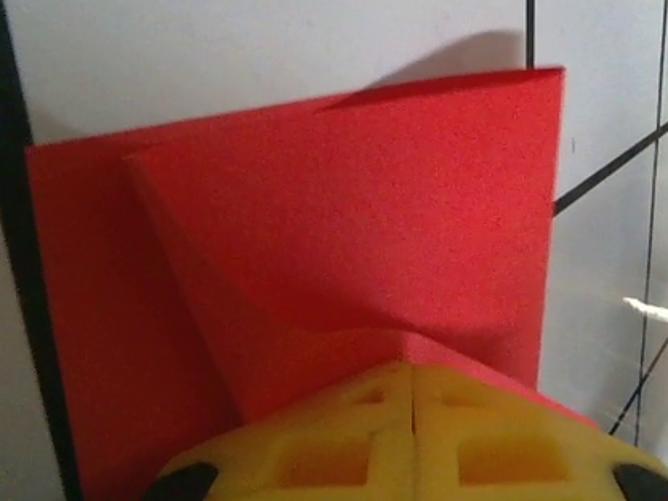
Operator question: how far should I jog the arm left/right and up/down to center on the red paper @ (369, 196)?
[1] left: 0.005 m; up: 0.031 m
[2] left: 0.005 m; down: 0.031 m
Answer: [1] left: 0.005 m; up: 0.031 m
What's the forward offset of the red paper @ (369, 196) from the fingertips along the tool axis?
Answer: 0.006 m
